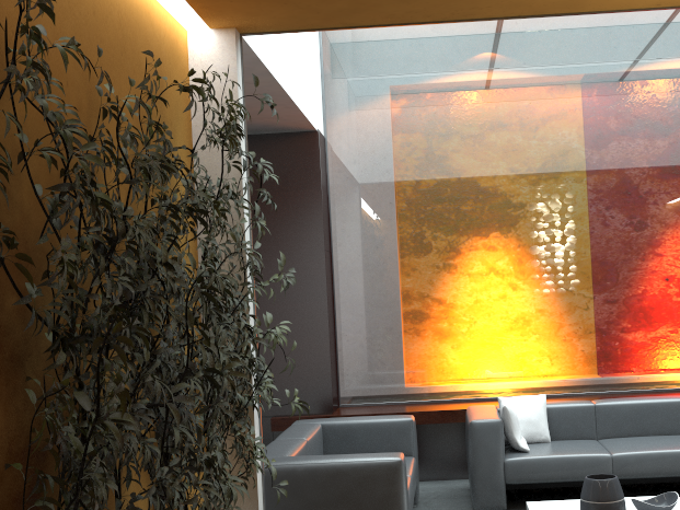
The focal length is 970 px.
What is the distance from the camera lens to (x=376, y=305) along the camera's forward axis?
8.65 m

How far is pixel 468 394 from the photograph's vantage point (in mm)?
8524

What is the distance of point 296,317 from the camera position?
324 inches

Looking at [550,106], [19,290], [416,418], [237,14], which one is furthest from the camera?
[550,106]

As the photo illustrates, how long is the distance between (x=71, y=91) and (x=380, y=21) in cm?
207

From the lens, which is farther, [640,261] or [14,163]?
[640,261]

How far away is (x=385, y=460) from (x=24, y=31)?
342 centimetres

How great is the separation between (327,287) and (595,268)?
2.36 metres

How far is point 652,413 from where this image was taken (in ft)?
23.9

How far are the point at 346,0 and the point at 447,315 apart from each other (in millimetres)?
4340

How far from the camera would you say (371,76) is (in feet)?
28.7

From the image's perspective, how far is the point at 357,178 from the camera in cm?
871

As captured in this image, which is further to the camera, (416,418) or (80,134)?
(416,418)

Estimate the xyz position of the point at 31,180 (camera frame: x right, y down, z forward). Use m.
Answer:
(-0.88, -0.21, 2.88)

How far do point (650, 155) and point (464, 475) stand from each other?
128 inches

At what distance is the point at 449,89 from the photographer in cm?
865

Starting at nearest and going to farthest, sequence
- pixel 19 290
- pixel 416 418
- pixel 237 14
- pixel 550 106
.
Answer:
pixel 19 290
pixel 237 14
pixel 416 418
pixel 550 106

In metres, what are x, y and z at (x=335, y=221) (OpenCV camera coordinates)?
(-0.03, -0.30, 8.71)

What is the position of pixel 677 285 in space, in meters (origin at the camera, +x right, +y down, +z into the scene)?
(2.97, 0.26, 8.36)

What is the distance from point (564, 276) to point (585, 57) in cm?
196

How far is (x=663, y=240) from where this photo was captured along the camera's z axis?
27.5ft

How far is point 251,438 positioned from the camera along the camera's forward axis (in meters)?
4.67
